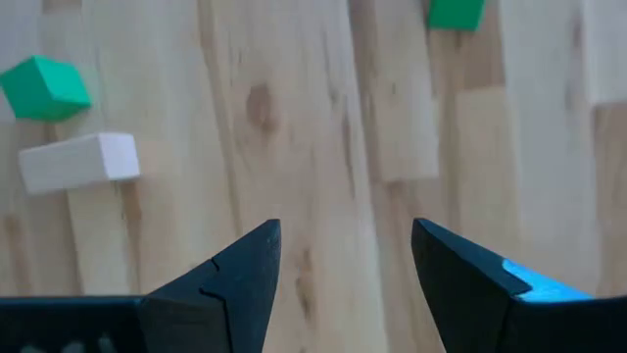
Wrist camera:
gripper too close to the plain light wooden block @ column 83, row 161. which way should it move sideways, left or right?
Answer:
right
Does the distance from the fingertips to the long green block @ column 42, row 84, in a straight line, come to at most 10 cm?
Answer:
no
Does the long green block @ column 42, row 84 need to move down or up in the image so that it reaches the plain light wooden block @ column 83, row 161?
Answer:
down
